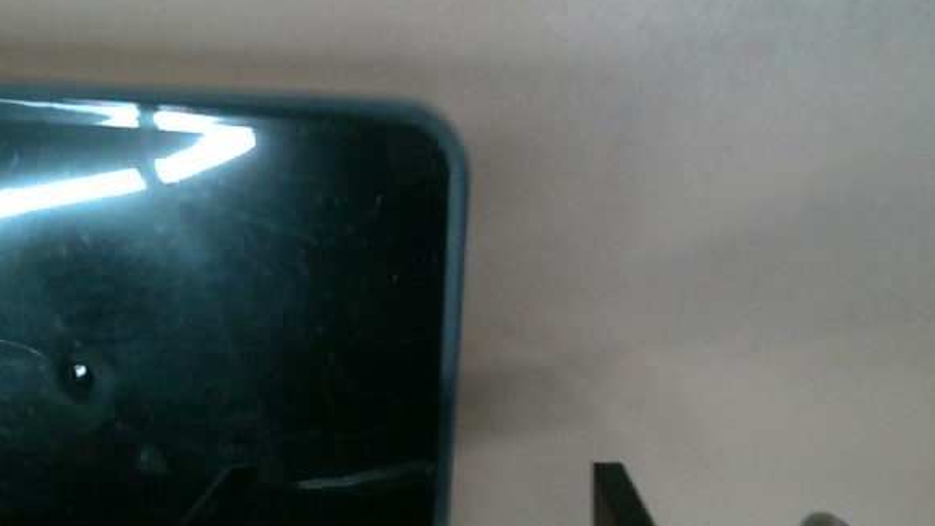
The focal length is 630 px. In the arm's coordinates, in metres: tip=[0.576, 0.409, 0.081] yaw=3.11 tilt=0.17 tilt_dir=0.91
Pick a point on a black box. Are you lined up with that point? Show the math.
Black box: pixel (450, 284)
Where the gripper would land: (455, 370)
Error right in the image: about -0.001 m
Error up in the image: about 0.033 m
Image right, in the arm's axes = (cos(yaw), sin(yaw)) = (cos(3.11), sin(3.11)) = (-1.000, 0.032)
Image up, in the arm's axes = (-sin(yaw), cos(yaw)) = (-0.032, -1.000)
Move = error right * image right + error up * image up = -0.001 * (-1.000, 0.032) + 0.033 * (-0.032, -1.000) = (0.000, -0.033) m
Target = tip + move = (0.576, 0.409) + (0.000, -0.033) = (0.576, 0.376) m
Length of the move = sqrt(0.000^2 + (-0.033)^2) = 0.033 m
Lined up (within 0.02 m)? 0.033 >= 0.02, so no
